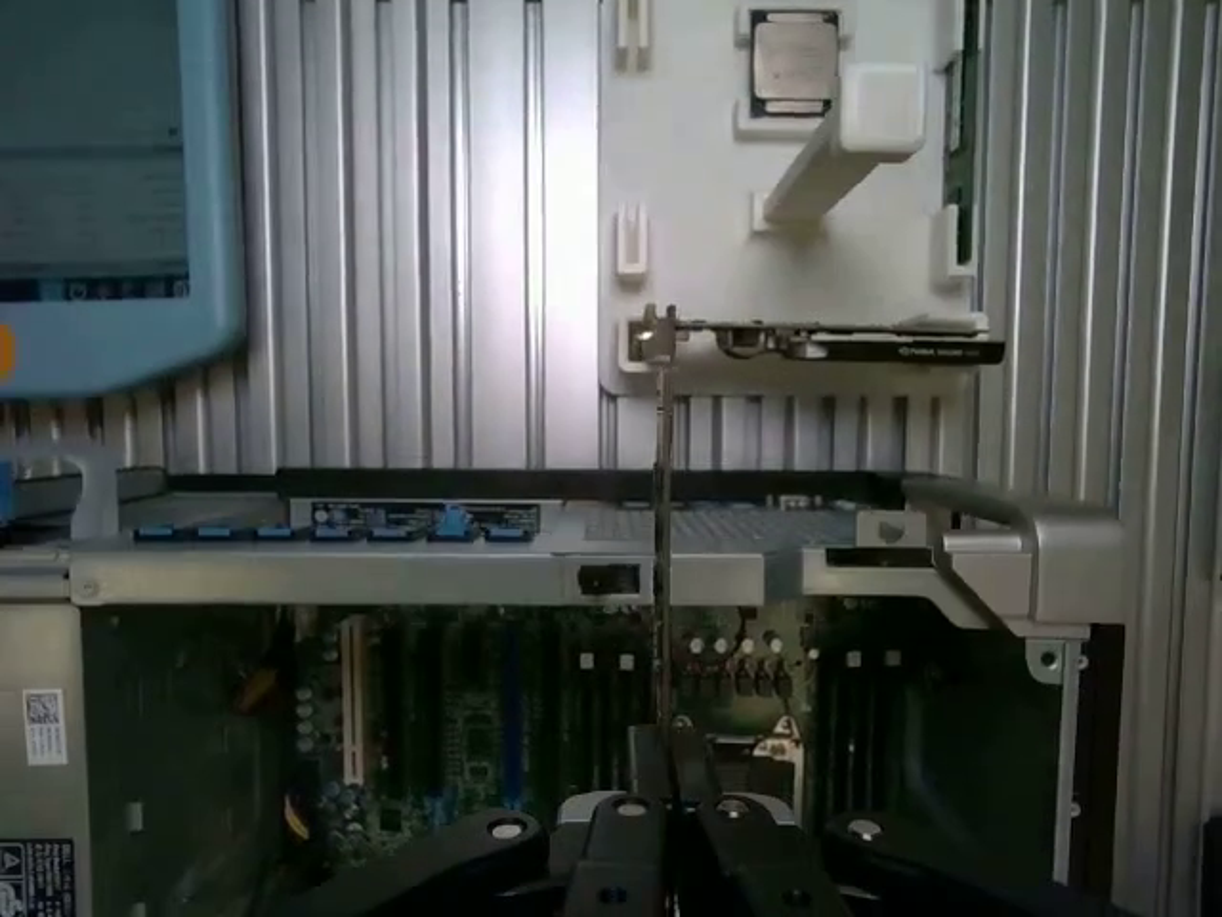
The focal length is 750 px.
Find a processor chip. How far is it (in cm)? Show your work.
Position in the image: (795, 46)
Endpoints: (751, 63), (837, 63)
Apparent size = 837 - 751 = 86 px
Real size ~ 4.3 cm
Distance = focal length * real size / apparent size = 750 * 4.3 / 86 = 37.5 cm
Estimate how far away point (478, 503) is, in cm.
39.4
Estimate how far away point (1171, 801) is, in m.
0.42
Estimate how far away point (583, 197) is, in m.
0.40
